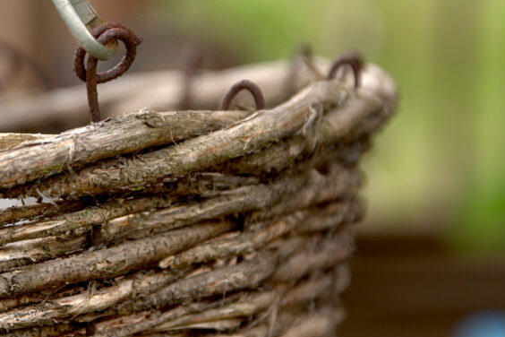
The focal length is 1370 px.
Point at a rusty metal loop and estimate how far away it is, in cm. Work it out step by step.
Pixel: (91, 62)
Opposite edges: (91, 120), (122, 24)
Size in the image = √((122 - 91)² + (120 - 24)²) = 101 px
Real size ≈ 2.4 cm
Distance = focal length × real size / size in the image = 1370 × 2.4 / 101 = 32.6 cm
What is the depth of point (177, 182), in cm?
32.7
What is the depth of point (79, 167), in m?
0.313
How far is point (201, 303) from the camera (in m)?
0.337
